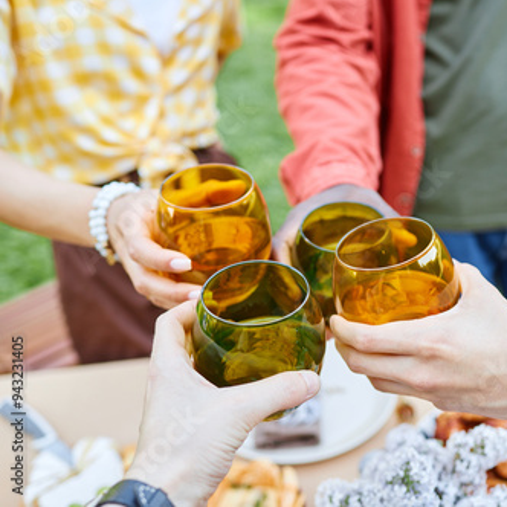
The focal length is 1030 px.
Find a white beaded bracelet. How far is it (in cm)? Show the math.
Location: (101, 214)
Endpoints: (98, 252), (113, 182)
Size in pixels = √((113 - 98)² + (252 - 182)²) = 72 px
Physical size ≈ 6.3 cm
Depth = focal length × physical size / size in pixels = 1030 × 6.3 / 72 = 90.1 cm
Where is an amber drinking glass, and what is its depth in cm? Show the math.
Location: (255, 324)
Endpoints: (190, 347), (316, 304)
Size in pixels = √((316 - 190)² + (347 - 304)²) = 133 px
Physical size ≈ 9.1 cm
Depth = focal length × physical size / size in pixels = 1030 × 9.1 / 133 = 70.5 cm
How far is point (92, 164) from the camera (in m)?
1.032
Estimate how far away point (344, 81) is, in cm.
107.6
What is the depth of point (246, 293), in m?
0.742
